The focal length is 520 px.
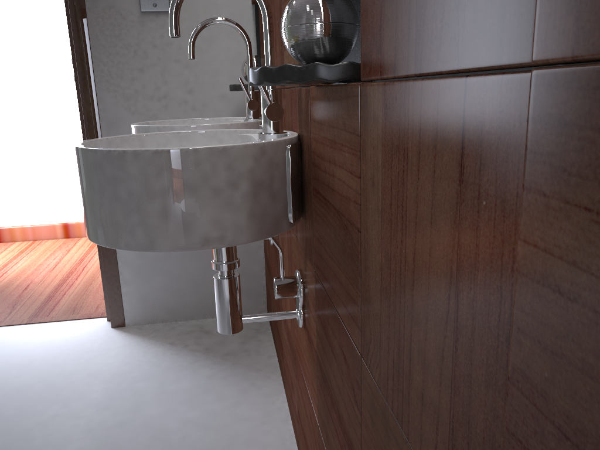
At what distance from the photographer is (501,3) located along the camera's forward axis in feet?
0.88

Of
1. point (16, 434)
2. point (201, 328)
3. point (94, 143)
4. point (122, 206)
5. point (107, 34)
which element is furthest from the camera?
point (201, 328)

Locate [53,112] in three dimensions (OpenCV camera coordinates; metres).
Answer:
(-1.63, -0.74, 3.43)

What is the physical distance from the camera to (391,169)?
463mm

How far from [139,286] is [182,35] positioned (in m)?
1.02

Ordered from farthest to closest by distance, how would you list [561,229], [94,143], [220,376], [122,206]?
1. [220,376]
2. [94,143]
3. [122,206]
4. [561,229]

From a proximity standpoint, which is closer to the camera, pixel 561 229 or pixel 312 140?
pixel 561 229

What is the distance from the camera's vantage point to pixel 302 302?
107 centimetres

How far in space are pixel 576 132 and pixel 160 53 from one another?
197cm

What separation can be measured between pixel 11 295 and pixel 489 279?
2.80 m

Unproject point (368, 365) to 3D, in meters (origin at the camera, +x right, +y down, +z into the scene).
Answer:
(0.08, 0.16, 0.59)

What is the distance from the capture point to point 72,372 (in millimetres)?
1852

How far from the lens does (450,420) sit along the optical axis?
1.21 ft

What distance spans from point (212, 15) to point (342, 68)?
1551 millimetres

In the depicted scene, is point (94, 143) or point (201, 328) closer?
point (94, 143)

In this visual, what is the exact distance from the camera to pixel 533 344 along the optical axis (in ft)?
0.83

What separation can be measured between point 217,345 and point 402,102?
1.74 meters

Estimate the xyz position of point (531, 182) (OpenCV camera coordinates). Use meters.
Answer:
(0.11, -0.02, 0.24)

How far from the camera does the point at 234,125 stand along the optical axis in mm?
1442

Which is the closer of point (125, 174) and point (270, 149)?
point (125, 174)

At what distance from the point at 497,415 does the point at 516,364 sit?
2.0 inches

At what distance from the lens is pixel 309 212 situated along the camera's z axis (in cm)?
93

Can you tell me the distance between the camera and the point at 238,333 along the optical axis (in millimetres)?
2114
